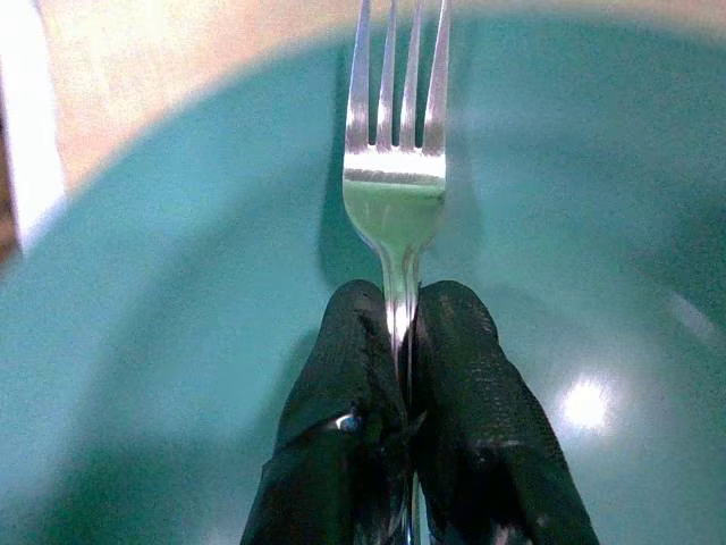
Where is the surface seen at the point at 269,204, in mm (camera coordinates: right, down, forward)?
(-23, -15, 113)

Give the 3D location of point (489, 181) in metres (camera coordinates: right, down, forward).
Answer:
(0.030, -0.021, 0.110)

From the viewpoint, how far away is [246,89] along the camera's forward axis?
0.346ft

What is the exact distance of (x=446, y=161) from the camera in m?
0.112

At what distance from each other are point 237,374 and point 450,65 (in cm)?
9.0

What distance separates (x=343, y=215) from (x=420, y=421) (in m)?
0.061

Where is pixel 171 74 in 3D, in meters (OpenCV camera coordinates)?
(-0.064, -0.065, 0.153)

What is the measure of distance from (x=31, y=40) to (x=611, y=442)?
0.219m

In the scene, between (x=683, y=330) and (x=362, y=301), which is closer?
(x=362, y=301)

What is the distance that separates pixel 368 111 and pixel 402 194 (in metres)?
0.023

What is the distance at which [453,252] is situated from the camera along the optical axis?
0.374 ft

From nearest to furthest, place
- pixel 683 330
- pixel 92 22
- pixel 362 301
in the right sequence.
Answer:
pixel 362 301
pixel 683 330
pixel 92 22

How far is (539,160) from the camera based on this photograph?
0.108m

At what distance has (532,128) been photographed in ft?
0.349

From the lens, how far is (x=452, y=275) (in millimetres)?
114

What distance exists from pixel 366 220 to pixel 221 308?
0.042 metres

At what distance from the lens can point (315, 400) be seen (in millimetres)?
64

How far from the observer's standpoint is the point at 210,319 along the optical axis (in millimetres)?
112

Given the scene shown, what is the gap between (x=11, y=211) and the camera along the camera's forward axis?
0.463ft

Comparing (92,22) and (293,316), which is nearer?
(293,316)

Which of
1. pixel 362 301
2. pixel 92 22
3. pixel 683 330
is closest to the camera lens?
pixel 362 301

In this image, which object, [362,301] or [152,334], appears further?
[152,334]
